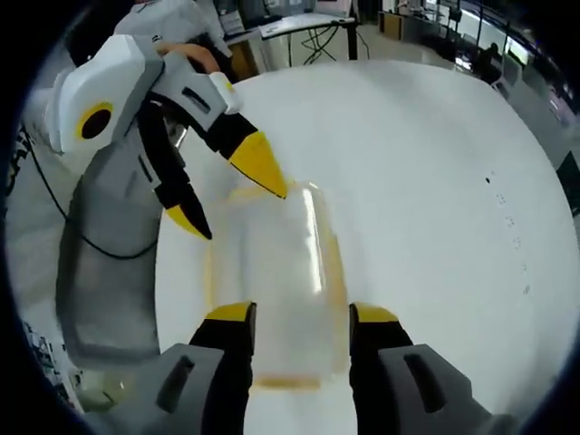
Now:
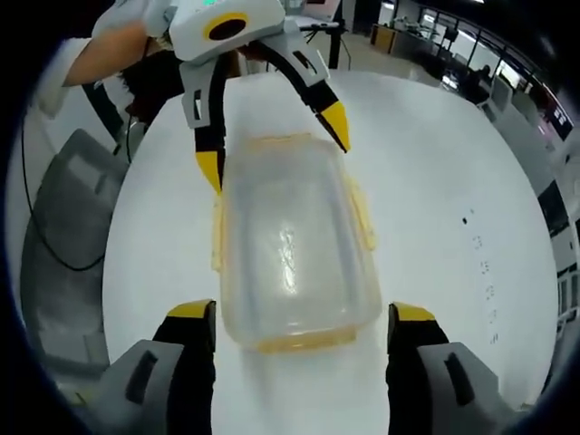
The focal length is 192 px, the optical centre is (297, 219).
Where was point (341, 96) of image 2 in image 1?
[367, 84]
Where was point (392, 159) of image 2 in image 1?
[419, 133]
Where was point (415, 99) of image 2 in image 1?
[430, 82]
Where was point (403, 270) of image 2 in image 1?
[440, 218]
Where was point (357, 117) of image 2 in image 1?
[384, 100]
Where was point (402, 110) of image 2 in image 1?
[421, 92]
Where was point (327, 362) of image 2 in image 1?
[388, 300]
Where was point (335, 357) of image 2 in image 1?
[395, 295]
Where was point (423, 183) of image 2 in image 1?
[446, 151]
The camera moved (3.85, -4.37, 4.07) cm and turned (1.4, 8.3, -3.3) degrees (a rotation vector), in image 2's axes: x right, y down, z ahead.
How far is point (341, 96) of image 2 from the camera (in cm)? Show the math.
Same point in image 1: (367, 84)
Lens distortion: too large to triangulate
Estimated depth ≈ 34.2 cm
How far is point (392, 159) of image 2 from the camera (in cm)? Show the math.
Same point in image 1: (419, 133)
Lens distortion: too large to triangulate
Estimated depth ≈ 26.0 cm
